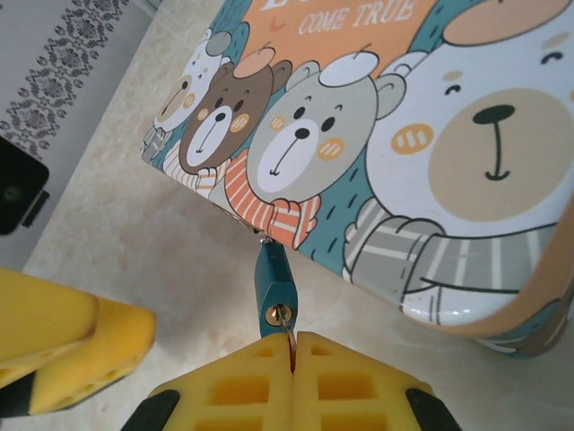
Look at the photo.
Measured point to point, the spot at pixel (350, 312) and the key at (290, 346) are 7.2 cm apart.
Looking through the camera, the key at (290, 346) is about 8.2 cm away.
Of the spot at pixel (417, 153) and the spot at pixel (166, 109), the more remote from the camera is the spot at pixel (166, 109).
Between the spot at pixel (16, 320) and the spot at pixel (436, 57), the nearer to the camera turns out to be the spot at pixel (436, 57).
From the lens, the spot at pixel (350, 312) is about 14.9 cm away.
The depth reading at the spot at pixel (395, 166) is 7.3 cm.
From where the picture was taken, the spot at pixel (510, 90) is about 6.2 cm away.
